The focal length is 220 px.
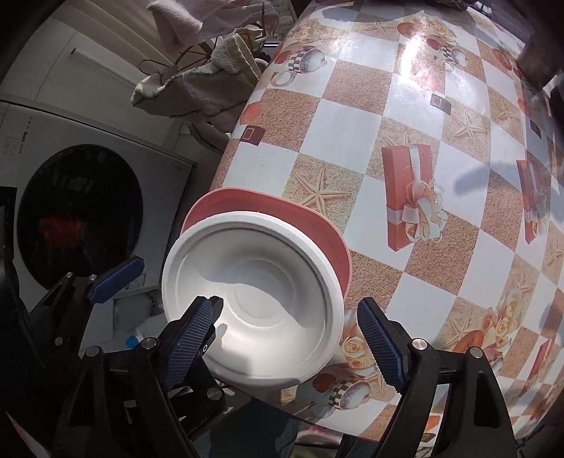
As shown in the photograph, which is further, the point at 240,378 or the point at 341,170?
the point at 341,170

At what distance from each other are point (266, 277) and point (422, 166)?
0.17m

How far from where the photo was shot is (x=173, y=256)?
0.14 metres

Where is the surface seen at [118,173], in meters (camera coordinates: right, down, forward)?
(-0.507, -0.207, 0.502)

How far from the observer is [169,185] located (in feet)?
2.40

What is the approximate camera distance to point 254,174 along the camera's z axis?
0.20 metres

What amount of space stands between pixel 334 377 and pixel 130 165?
29.29 inches

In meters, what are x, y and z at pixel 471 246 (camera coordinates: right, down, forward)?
(0.168, 0.005, 0.141)

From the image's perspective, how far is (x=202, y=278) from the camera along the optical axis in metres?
0.16

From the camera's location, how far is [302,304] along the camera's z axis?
6.11 inches

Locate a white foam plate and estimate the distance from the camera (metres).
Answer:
[254,282], 0.172 metres

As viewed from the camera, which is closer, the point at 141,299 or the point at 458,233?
the point at 458,233

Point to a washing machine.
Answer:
(77, 218)

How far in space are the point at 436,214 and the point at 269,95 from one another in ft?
0.65

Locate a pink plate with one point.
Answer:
(282, 208)

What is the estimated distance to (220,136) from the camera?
0.58m

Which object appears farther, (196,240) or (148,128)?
(148,128)

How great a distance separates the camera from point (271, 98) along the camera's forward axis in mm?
189

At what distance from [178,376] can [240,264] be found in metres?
0.11

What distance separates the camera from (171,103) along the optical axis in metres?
0.30
